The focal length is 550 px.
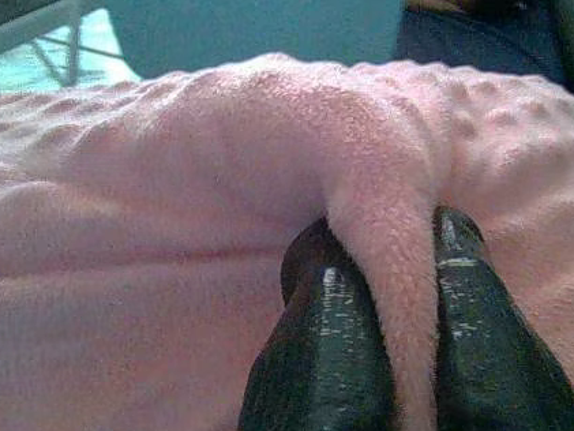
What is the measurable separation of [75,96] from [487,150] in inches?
4.71

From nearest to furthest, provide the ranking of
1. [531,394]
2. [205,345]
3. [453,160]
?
[531,394] → [205,345] → [453,160]

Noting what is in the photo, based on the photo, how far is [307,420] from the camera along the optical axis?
0.185 ft

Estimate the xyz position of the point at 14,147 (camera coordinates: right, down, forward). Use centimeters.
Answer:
(-6.5, -1.6, 14.0)

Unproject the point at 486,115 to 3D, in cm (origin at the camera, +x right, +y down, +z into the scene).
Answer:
(5.3, -2.7, 14.2)

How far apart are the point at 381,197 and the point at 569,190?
0.240 feet

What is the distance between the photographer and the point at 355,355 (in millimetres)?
61

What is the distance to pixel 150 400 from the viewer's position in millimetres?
98

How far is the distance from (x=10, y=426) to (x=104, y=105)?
0.266 ft

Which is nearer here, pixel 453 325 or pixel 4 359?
pixel 453 325

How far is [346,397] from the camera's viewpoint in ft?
0.189

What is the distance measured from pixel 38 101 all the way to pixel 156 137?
8.4 centimetres

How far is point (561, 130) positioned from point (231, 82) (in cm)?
8.9

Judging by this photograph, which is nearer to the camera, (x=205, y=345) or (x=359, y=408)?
(x=359, y=408)

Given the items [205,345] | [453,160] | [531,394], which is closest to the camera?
[531,394]

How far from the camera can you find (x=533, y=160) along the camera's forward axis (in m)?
0.127

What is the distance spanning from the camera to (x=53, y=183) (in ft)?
0.390

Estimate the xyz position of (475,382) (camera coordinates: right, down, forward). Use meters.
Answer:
(0.020, 0.018, 0.058)

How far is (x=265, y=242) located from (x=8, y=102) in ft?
0.398

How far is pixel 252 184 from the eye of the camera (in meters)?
0.098

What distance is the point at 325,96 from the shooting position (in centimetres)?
8.7

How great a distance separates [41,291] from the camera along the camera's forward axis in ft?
0.352
